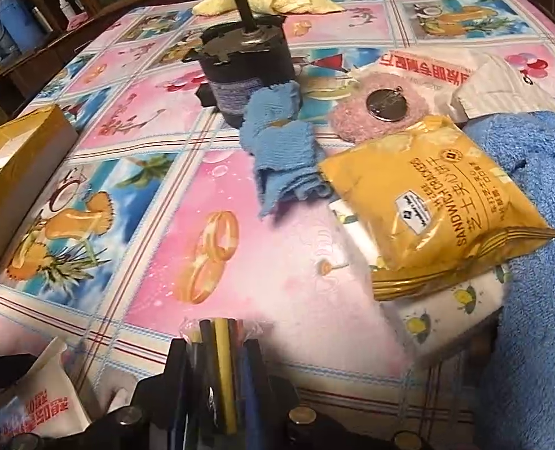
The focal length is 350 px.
Seen from the camera, the floral tablecloth @ [163, 239] lies at a depth of 180 mm.
In this image, the depth of the white sachet @ [39, 408] is roughly 114 mm.
Looking through the camera, point [249, 358] is about 104 mm away.
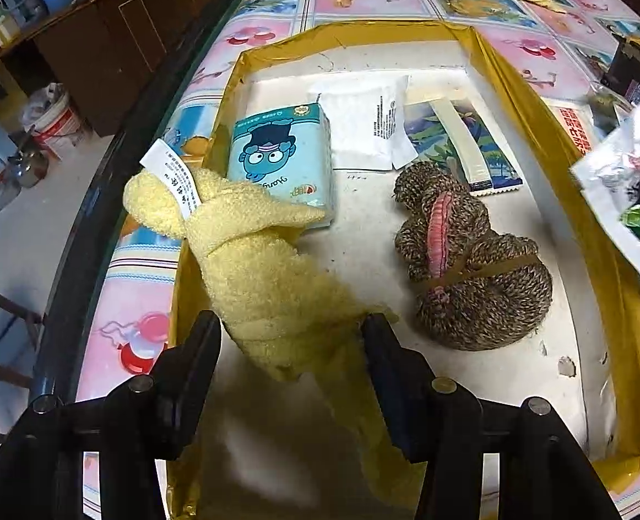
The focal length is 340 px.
Seen from the camera, point [145, 44] lies at a depth of 1078 mm.
In this image, the depth of the gold-rimmed box @ [504, 67] is roughly 175 mm.
Looking through the camera, the yellow towel @ [250, 260] is about 111 mm away.
